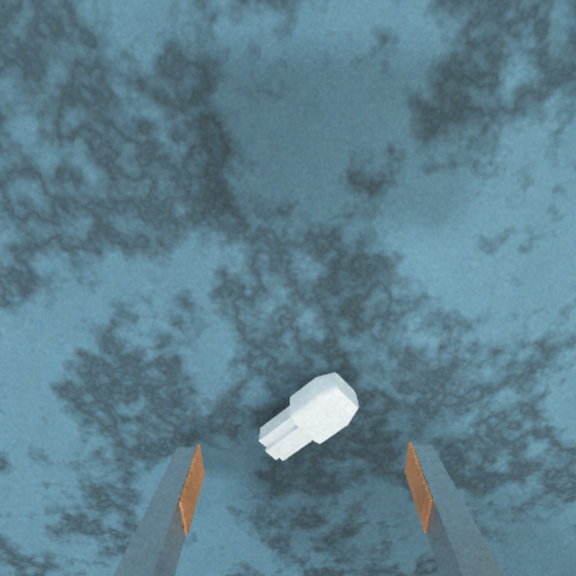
Relative to where the gripper currently aims, the plug lies 0.1 in right and 0.5 in up.
The distance from the fingertips to the spot at pixel (458,381) is 2.2 in.
For a straight-on approach to the spot at pixel (572,1), shift the end effector 2.3 in right and 4.6 in up.
Looking through the camera, the plug is about 5.0 in away.
To be level with the spot at pixel (572,1), the gripper must still advance 0.6 in.
